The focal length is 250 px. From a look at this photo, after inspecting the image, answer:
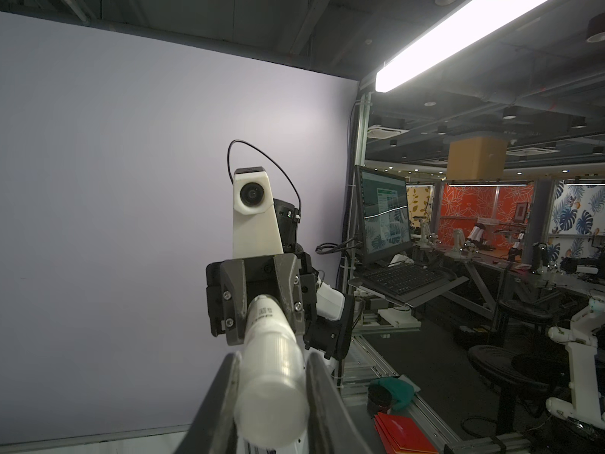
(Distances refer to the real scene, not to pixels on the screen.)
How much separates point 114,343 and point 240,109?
0.679m

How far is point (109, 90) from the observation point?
559 millimetres

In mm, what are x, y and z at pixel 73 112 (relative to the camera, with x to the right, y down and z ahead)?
(-545, -255, 542)

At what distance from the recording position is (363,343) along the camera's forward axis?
1160 mm

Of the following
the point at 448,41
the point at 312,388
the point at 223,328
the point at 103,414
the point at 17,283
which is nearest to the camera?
the point at 312,388

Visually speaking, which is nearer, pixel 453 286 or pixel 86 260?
pixel 86 260

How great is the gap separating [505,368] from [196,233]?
1.325m

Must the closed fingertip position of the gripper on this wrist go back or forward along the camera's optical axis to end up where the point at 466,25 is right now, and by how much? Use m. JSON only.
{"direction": "forward", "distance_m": 0.359}

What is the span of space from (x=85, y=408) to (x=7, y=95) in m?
0.761

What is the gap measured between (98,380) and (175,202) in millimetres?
499

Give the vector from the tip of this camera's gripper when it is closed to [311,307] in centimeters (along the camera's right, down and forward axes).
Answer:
(1.8, 2.4, 15.6)

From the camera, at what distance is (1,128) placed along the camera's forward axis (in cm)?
50.3

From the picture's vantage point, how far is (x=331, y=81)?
71.9 centimetres

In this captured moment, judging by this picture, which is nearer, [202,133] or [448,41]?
[448,41]

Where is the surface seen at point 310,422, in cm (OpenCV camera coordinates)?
(0.2, 4.7, 6.7)

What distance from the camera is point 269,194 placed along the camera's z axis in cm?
22.6

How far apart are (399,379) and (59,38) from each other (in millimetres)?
1321

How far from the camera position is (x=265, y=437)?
6.5 cm

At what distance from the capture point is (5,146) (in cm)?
51.0

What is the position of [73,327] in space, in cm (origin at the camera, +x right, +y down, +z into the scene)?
(-59.6, 24.4, 60.1)

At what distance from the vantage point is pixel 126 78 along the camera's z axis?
56.6 centimetres

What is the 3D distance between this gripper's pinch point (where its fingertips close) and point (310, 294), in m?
0.156

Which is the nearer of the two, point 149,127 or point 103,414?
point 149,127

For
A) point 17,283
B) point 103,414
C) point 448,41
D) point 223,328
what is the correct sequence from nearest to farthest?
point 223,328
point 448,41
point 17,283
point 103,414

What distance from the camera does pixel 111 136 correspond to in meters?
0.574

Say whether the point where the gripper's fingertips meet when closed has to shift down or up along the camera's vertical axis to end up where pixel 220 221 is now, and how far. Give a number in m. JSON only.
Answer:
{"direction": "up", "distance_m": 0.064}

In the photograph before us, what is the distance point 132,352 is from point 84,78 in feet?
2.172
